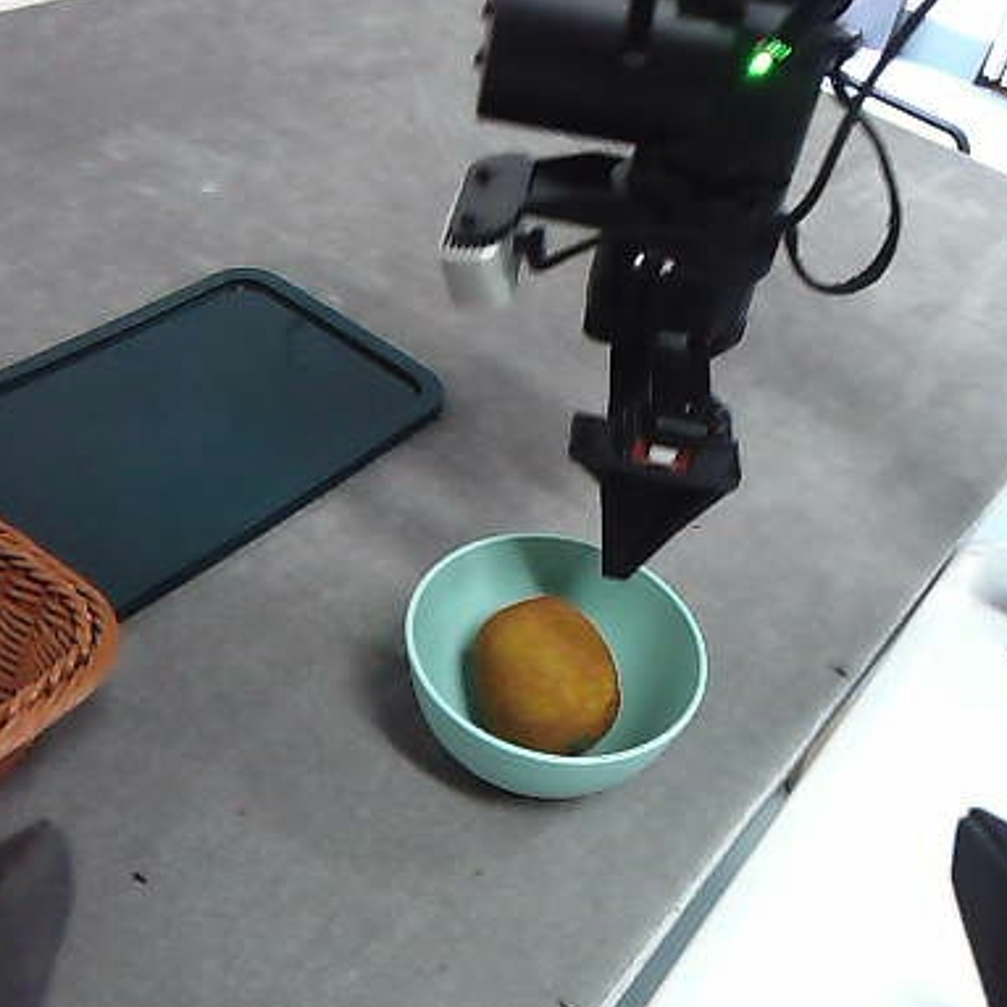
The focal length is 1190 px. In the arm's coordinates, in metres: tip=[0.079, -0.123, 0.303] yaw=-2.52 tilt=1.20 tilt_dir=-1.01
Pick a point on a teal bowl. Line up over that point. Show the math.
Teal bowl: pixel (445, 708)
Spot straight below the gripper: below the image
Gap right in the image ~ 0.006 m
Gap up in the image ~ 0.220 m
Image right, in the arm's axes = (cos(yaw), sin(yaw)) = (cos(-2.52), sin(-2.52)) = (-0.813, -0.582)
Image up, in the arm's axes = (-sin(yaw), cos(yaw)) = (0.582, -0.813)
Move = gap right * image right + gap up * image up = 0.006 * (-0.813, -0.582) + 0.220 * (0.582, -0.813) = (0.123, -0.182) m
Target = tip + move = (0.079, -0.123) + (0.123, -0.182) = (0.202, -0.305) m
Length of the move = sqrt(0.123**2 + (-0.182)**2) = 0.220 m
Lined up before moving (within 0.02 m)? 0.220 >= 0.02, so no
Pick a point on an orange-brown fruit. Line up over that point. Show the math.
Orange-brown fruit: pixel (545, 671)
Spot straight below the gripper: below the image
Gap right in the image ~ 0.044 m
Gap up in the image ~ 0.247 m
Image right, in the arm's axes = (cos(yaw), sin(yaw)) = (cos(-2.52), sin(-2.52)) = (-0.813, -0.582)
Image up, in the arm's axes = (-sin(yaw), cos(yaw)) = (0.582, -0.813)
Move = gap right * image right + gap up * image up = 0.044 * (-0.813, -0.582) + 0.247 * (0.582, -0.813) = (0.108, -0.226) m
Target = tip + move = (0.079, -0.123) + (0.108, -0.226) = (0.187, -0.349) m
Length of the move = sqrt(0.108**2 + (-0.226)**2) = 0.250 m
Lined up before moving (within 0.02 m)? 0.250 >= 0.02, so no
